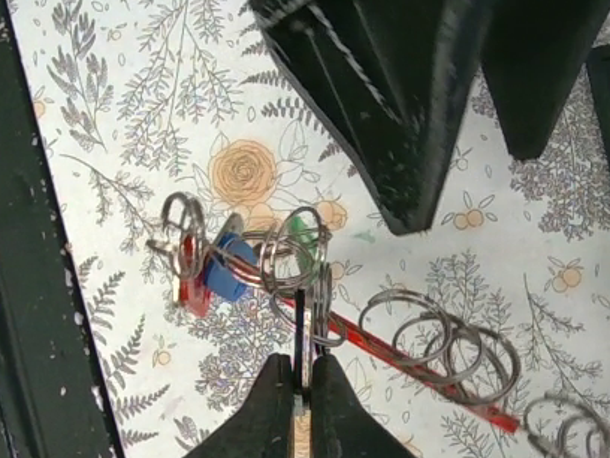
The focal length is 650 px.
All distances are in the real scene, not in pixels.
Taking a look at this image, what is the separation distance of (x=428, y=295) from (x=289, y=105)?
0.137 metres

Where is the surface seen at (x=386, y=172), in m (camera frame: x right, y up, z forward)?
(0.026, 0.017, 0.206)

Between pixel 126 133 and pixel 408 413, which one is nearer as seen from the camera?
pixel 408 413

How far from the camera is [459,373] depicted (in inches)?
13.65

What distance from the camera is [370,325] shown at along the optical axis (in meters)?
0.359

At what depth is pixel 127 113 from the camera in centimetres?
40.0

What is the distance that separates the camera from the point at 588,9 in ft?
0.734

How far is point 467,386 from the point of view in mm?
347

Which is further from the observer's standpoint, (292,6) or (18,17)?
(18,17)

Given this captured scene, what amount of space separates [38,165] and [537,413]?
1.068 feet

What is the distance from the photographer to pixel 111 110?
0.401 metres

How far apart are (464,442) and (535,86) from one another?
0.194 metres

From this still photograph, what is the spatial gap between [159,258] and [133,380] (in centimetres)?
7.3

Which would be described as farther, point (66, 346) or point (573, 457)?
point (66, 346)

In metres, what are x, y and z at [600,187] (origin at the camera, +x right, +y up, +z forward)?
(0.163, 0.022, 0.358)

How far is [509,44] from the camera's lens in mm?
239

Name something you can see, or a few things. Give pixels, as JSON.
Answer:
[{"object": "keyring", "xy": [435, 355]}, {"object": "blue tag", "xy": [228, 277]}]

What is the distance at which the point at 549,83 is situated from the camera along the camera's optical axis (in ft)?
0.795
